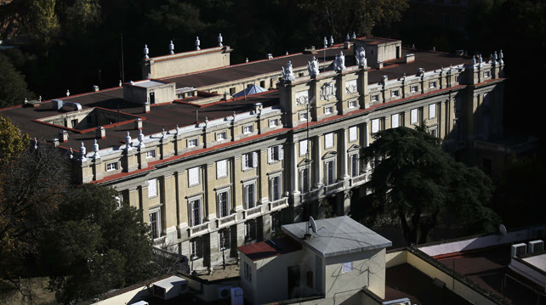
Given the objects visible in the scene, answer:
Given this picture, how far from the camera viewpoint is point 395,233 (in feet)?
252

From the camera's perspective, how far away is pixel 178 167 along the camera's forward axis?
2613 inches

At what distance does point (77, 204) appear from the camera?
5384 centimetres

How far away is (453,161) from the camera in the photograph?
2751 inches

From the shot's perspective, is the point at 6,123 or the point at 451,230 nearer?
the point at 6,123

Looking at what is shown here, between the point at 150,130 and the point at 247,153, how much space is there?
832 cm

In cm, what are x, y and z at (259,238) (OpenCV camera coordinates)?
(-111, 725, 7444)

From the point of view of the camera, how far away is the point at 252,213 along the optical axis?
72750 mm

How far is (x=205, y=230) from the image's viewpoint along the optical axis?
69.0m

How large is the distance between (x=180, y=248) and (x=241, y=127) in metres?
10.8

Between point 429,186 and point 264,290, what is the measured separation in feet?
87.8

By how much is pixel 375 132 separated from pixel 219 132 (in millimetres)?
14521

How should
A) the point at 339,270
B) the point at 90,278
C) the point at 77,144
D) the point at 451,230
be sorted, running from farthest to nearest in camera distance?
the point at 451,230 > the point at 77,144 > the point at 90,278 > the point at 339,270

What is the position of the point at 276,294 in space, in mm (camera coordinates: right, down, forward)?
(184, 6829, 42375)

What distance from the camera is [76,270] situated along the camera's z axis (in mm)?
51219

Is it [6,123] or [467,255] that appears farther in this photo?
[6,123]

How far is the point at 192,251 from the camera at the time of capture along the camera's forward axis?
69438 mm

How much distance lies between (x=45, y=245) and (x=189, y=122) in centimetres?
2178

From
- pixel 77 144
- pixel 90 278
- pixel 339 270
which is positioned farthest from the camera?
pixel 77 144

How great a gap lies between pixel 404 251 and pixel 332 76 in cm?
3304

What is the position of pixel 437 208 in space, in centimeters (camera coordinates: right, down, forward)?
(1236, 422, 6619)

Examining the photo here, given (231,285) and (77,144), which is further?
(77,144)

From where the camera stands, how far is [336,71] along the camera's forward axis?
77312 millimetres
